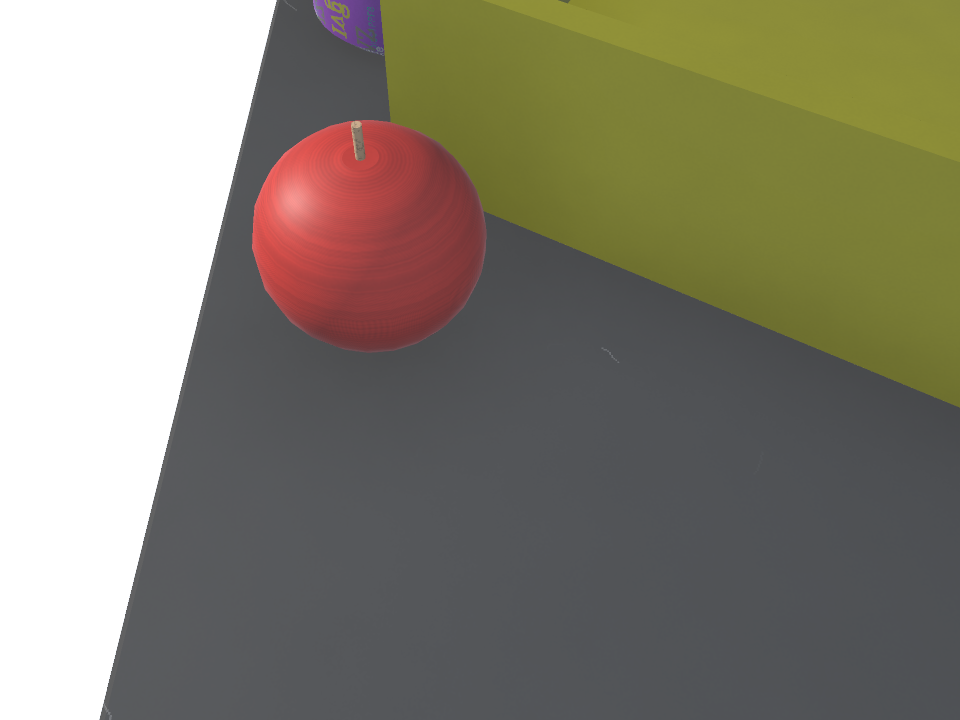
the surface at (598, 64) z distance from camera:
0.216 m
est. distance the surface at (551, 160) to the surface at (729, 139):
0.054 m
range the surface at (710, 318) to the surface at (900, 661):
0.104 m
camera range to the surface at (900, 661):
0.201 m
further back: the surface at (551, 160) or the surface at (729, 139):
the surface at (551, 160)
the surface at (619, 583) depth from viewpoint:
0.211 m
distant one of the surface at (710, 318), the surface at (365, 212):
the surface at (710, 318)
